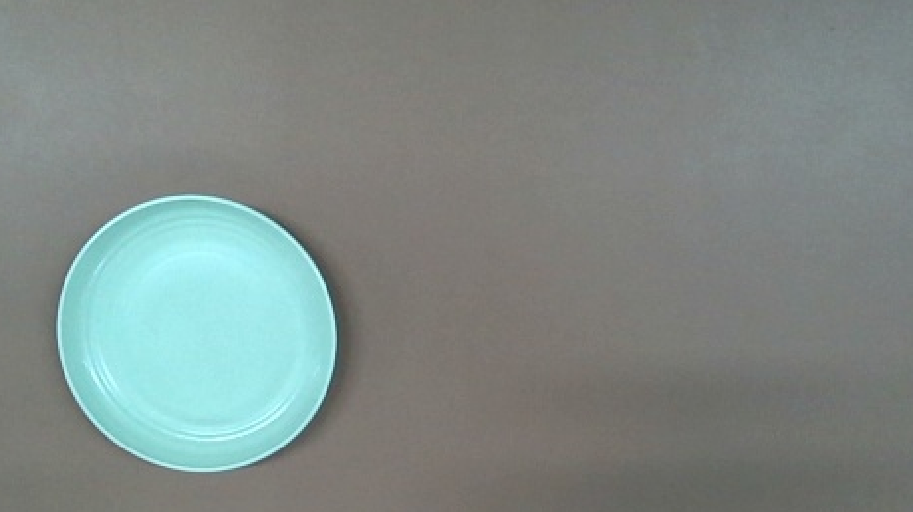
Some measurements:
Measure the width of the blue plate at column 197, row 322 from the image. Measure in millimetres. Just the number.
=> 198
